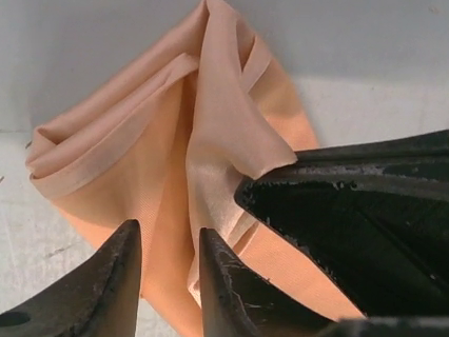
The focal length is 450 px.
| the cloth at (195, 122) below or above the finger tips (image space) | Above. |
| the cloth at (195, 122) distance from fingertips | 4.0 cm. |
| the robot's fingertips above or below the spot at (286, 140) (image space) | Below. |
